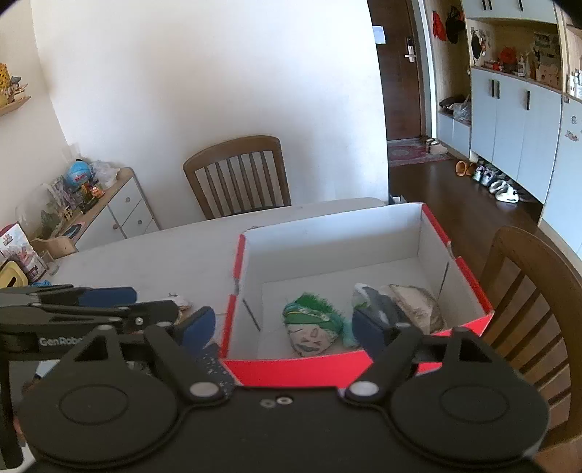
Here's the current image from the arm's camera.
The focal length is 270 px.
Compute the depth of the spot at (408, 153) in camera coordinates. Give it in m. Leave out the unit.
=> 2.41
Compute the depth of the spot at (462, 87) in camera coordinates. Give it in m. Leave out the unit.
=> 2.04
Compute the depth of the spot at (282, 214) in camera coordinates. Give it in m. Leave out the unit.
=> 0.62
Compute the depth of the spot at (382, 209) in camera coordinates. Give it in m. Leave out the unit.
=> 0.37
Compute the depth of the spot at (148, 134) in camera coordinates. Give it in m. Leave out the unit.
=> 1.10
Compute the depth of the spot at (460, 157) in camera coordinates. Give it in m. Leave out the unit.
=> 2.11
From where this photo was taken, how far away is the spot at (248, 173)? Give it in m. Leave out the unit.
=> 1.22
